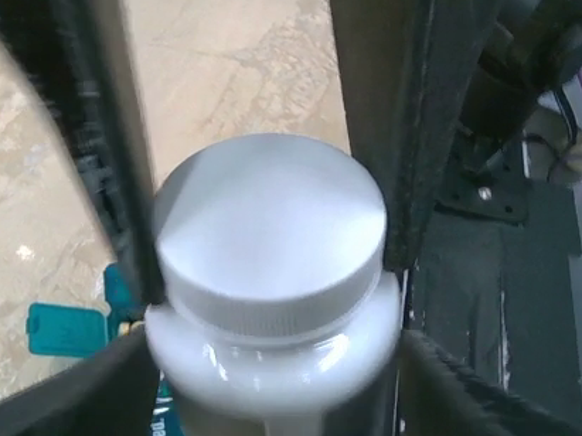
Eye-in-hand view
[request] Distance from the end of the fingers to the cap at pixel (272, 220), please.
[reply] 2.6 in
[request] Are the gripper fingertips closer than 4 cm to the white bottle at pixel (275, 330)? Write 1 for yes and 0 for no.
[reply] 0
